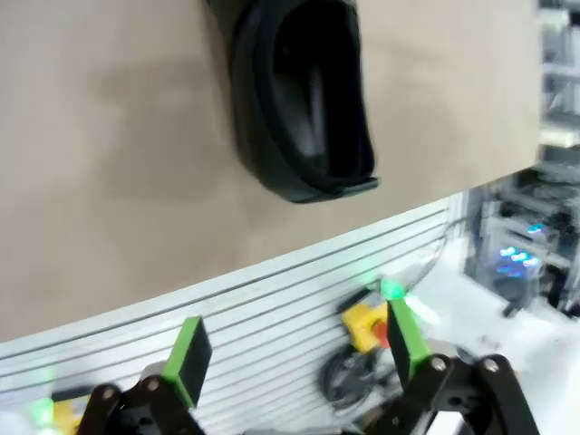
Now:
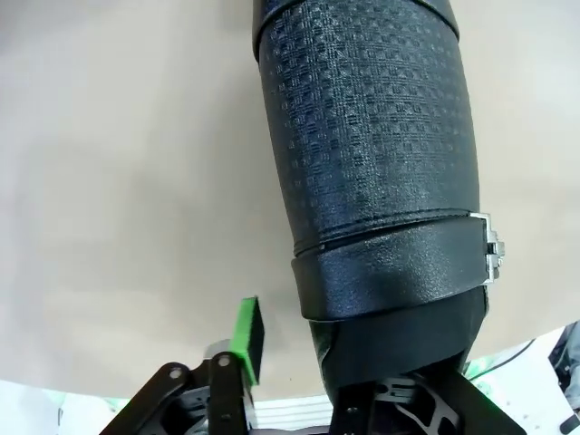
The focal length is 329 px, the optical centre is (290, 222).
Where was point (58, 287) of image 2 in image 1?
out of view
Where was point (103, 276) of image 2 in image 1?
[28, 124]
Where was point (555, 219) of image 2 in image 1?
[407, 69]
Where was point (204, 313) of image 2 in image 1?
[121, 152]
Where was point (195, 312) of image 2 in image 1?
[112, 152]
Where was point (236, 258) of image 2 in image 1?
[154, 83]
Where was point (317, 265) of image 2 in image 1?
out of view
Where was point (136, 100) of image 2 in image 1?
out of view
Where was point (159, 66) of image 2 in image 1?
out of view
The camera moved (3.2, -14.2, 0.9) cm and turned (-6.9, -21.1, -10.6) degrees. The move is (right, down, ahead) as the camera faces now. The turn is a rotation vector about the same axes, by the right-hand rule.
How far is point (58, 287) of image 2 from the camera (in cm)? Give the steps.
In image 1: out of view, so can't triangulate
Estimated depth ≈ 18.6 cm
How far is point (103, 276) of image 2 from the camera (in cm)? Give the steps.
In image 1: (28, 124)
Lens distortion: too large to triangulate
Estimated depth ≈ 18.3 cm
